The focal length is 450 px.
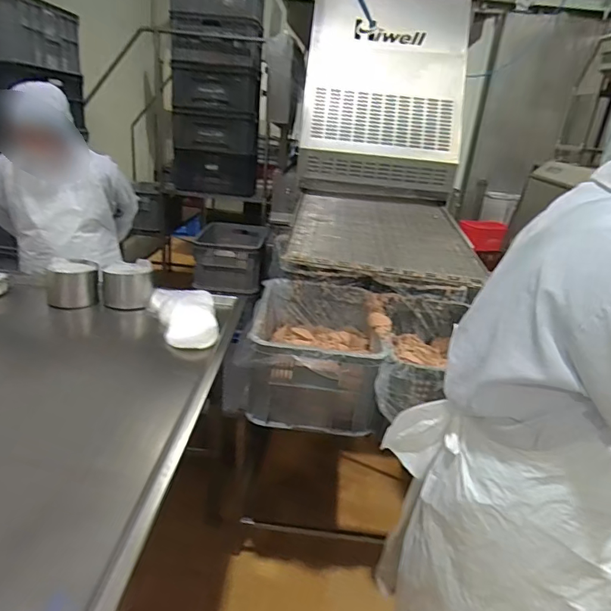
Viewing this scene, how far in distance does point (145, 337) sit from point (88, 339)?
0.554 feet

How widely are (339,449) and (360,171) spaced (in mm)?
1254

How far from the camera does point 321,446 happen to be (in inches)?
81.37

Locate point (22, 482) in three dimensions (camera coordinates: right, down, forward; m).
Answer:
(-0.810, 0.508, 1.296)

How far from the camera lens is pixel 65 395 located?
141.2cm

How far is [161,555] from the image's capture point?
1.573 m

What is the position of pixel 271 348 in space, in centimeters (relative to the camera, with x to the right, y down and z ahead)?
(-8.7, 10.9, 115.5)

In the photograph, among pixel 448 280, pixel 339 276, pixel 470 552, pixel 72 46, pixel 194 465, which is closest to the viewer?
pixel 470 552

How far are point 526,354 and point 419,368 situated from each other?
0.491 m

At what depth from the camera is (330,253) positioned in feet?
4.645

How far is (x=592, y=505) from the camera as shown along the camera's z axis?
652 mm

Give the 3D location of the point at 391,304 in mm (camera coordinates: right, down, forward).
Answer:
(301, -5, 1583)

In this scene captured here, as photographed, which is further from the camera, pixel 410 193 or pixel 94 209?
pixel 410 193

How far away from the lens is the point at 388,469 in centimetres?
186.4

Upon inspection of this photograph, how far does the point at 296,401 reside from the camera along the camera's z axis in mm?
1201

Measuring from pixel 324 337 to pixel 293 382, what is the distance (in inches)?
9.15

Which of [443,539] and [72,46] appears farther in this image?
[72,46]

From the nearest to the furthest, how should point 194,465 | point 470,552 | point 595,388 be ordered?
point 595,388 < point 470,552 < point 194,465

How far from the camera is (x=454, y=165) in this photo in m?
1.890

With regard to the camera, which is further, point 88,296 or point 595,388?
point 88,296

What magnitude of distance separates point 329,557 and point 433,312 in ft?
2.938

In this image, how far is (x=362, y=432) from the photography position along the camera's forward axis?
123.0 cm

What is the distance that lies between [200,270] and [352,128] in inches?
41.41
